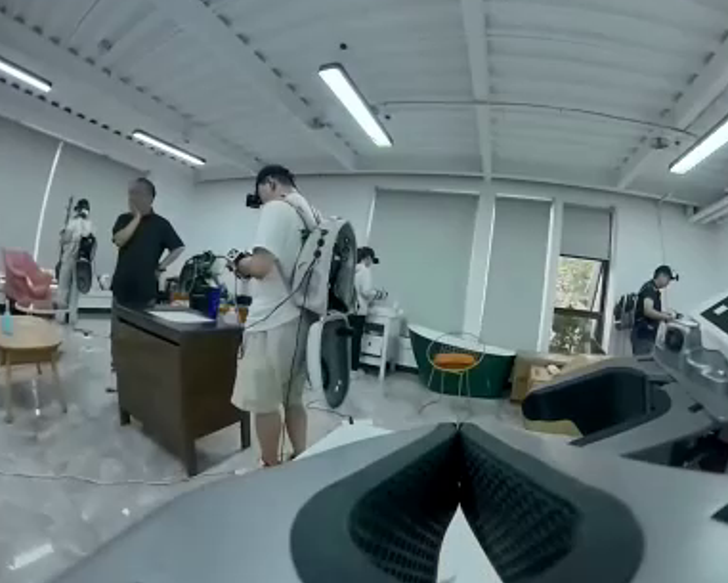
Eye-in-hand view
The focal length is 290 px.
- point (604, 331) range from camera: 280 centimetres
- point (310, 77) ↔ point (602, 255) distance: 406 centimetres
- foreground pick, point (671, 182) vs point (327, 159): point (671, 182)
- point (278, 304) camera distance: 132 centimetres
- camera range to point (602, 255): 291 centimetres
- point (379, 138) distance from viewpoint: 278 centimetres
- depth of point (310, 77): 246 centimetres
